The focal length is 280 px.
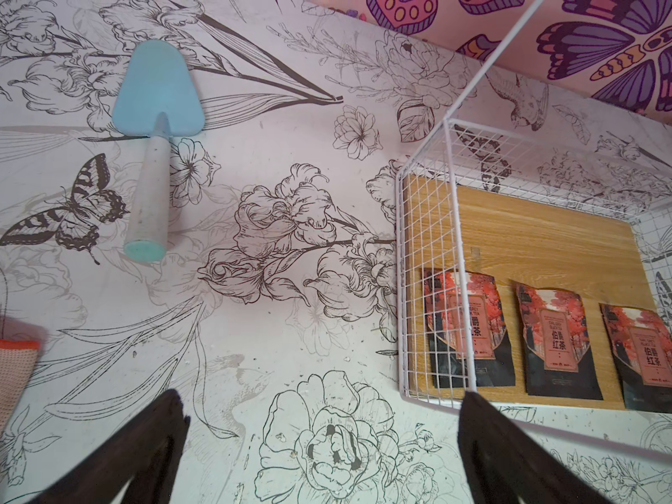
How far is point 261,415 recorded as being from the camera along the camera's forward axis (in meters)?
0.203

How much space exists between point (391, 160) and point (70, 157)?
0.288 m

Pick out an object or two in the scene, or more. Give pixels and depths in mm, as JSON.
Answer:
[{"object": "blue trowel", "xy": [154, 109], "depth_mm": 238}]

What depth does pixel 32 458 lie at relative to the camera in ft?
0.541

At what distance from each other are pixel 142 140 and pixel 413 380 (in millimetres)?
297

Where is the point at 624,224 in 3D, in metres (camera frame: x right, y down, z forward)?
(0.339, -0.031, 0.349)

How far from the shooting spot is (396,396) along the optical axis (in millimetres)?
233

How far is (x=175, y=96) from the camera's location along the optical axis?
0.246 m

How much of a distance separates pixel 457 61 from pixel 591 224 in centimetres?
24.9

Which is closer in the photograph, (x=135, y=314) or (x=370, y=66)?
(x=135, y=314)

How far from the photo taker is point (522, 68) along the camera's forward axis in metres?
0.415

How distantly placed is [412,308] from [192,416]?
0.592 feet

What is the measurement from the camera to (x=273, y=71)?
297mm

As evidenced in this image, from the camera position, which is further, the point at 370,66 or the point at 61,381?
the point at 370,66

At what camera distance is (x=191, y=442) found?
18.8 cm

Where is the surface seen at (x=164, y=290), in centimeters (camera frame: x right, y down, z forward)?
(-13.1, 2.8, 21.0)

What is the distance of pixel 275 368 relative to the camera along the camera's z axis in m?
0.215

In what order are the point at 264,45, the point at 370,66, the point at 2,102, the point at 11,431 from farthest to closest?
the point at 370,66
the point at 264,45
the point at 2,102
the point at 11,431
